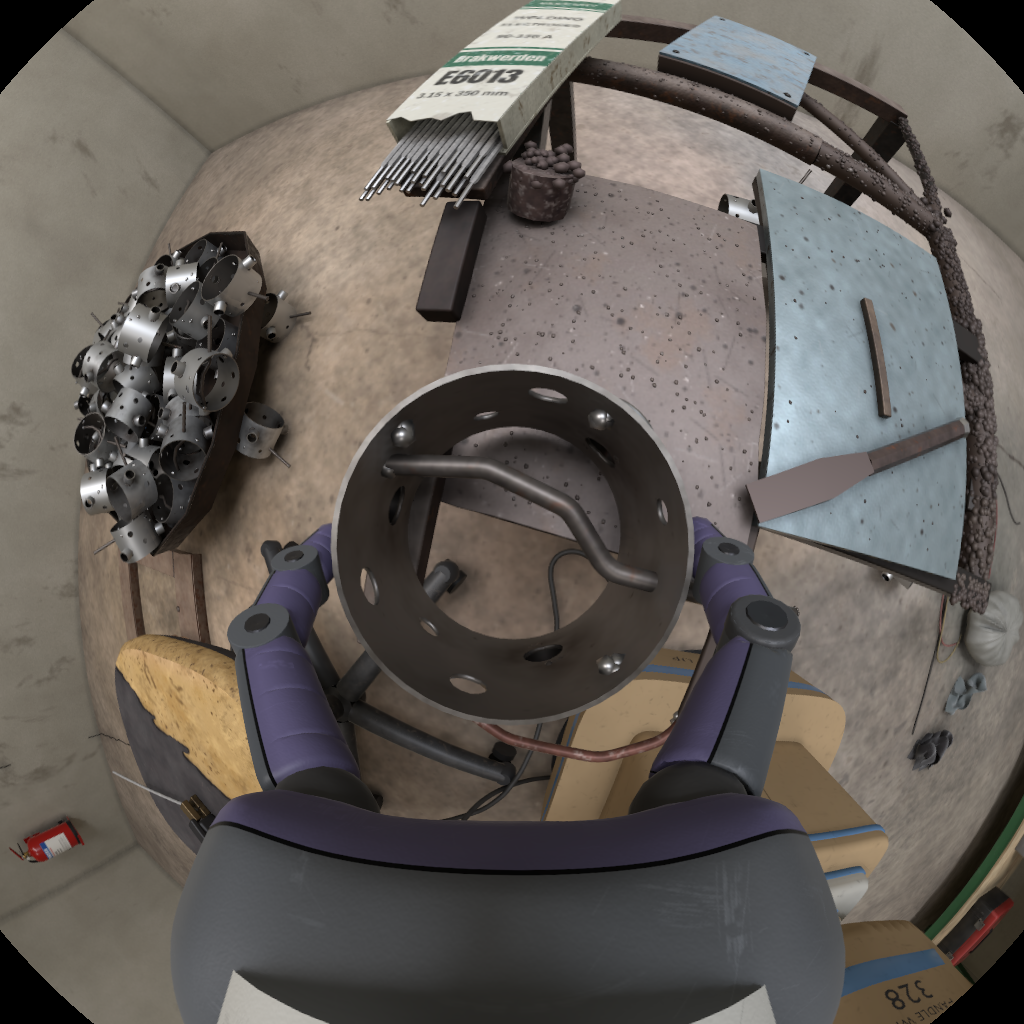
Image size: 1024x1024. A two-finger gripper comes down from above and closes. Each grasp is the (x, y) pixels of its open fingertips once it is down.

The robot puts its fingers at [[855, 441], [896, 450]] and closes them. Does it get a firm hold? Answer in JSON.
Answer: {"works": false, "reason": "misses"}

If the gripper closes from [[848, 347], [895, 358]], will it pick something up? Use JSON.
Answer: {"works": true}

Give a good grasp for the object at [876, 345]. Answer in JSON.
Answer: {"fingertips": [[858, 352], [889, 362]]}

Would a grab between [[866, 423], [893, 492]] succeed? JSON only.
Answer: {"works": true}

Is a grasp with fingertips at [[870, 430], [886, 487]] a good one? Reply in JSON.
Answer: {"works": true}

